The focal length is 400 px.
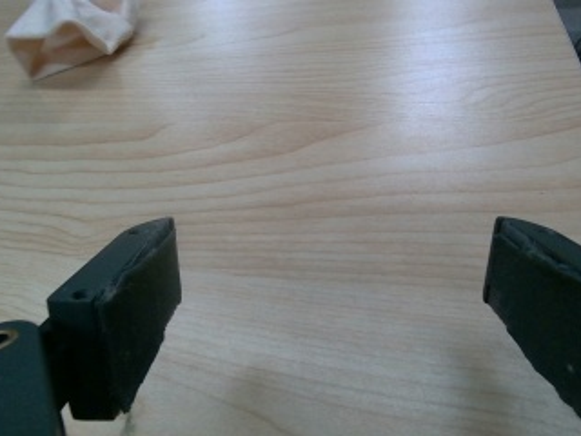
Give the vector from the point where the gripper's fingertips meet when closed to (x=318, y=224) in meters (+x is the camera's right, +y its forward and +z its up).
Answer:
(-0.001, 0.038, 0.004)

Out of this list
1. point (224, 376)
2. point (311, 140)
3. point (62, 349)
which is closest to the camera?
point (62, 349)

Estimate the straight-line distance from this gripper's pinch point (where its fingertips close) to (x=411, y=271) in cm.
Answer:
3.6

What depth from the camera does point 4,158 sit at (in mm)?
214

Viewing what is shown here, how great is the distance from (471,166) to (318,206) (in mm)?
63

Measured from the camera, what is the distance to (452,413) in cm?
10.3

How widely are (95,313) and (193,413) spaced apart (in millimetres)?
65

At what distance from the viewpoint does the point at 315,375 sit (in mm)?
115

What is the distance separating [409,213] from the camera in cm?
14.6

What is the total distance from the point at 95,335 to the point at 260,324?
2.72 inches

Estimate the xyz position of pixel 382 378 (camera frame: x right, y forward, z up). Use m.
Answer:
(0.026, 0.111, -0.046)

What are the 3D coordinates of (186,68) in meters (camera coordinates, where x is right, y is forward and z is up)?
(-0.064, 0.245, 0.093)

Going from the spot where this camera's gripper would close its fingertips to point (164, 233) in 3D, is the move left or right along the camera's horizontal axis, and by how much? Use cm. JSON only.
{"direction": "left", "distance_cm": 4.1}

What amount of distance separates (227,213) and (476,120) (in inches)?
4.56

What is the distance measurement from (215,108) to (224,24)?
0.10 meters

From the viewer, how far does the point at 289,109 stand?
0.653 feet

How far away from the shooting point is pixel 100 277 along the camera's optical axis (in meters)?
0.07

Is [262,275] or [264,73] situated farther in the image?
[264,73]

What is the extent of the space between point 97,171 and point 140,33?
0.488 feet

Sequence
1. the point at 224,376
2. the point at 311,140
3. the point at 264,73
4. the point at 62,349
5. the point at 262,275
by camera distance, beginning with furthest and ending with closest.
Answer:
the point at 264,73
the point at 311,140
the point at 262,275
the point at 224,376
the point at 62,349

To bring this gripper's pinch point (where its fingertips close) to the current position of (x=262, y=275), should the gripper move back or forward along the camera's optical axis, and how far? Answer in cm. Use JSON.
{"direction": "forward", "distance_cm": 2.8}

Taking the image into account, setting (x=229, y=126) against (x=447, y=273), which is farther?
(x=229, y=126)

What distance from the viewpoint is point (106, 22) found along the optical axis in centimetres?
26.7

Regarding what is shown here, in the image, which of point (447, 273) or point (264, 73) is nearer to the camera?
point (447, 273)

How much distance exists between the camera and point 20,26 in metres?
0.25

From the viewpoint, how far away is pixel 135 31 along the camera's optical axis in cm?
29.5

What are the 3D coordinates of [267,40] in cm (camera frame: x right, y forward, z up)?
(-1.4, 25.1, 11.3)
